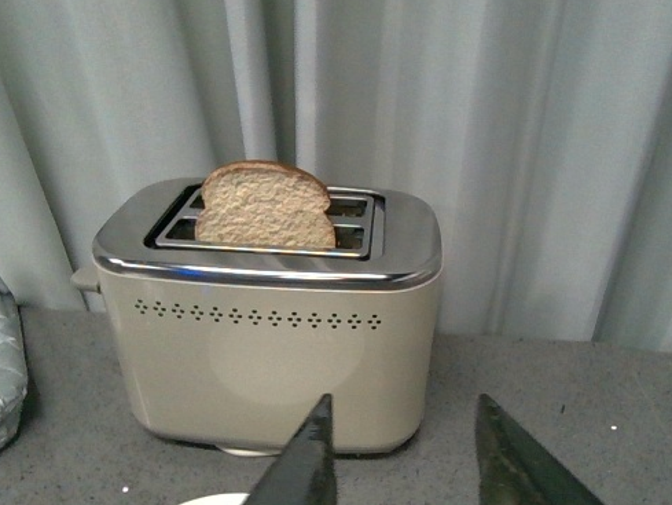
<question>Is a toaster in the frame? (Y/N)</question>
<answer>Y</answer>
